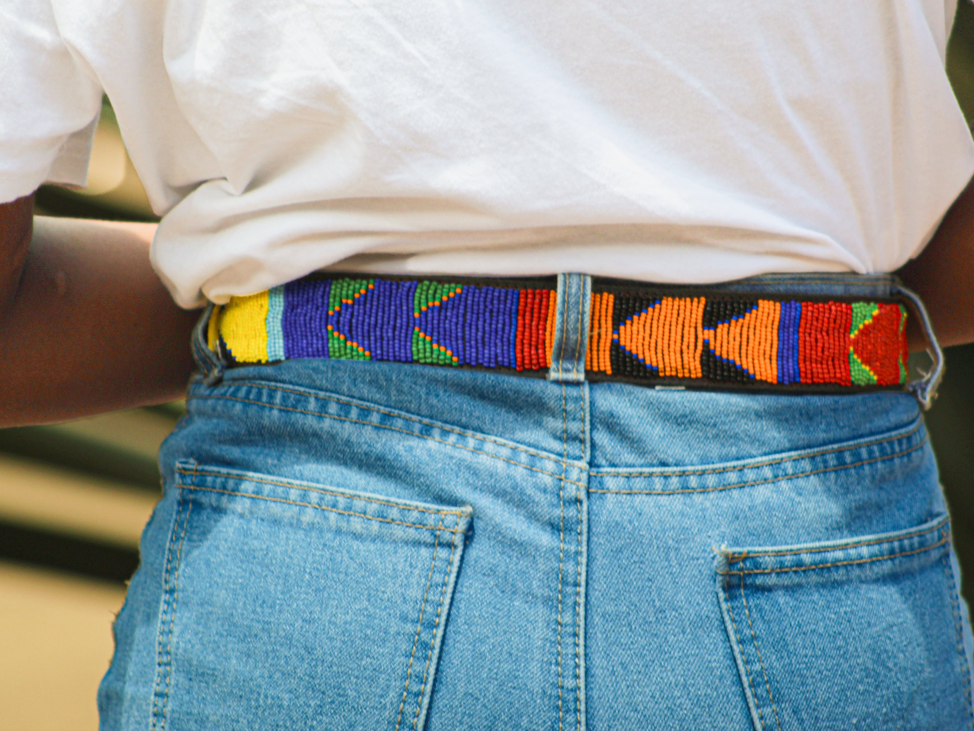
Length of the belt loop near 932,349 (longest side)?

About 2.3 inches, I think.

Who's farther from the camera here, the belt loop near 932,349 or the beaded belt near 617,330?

The belt loop, I'd say.

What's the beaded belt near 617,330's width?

Looks like 1.6 inches.

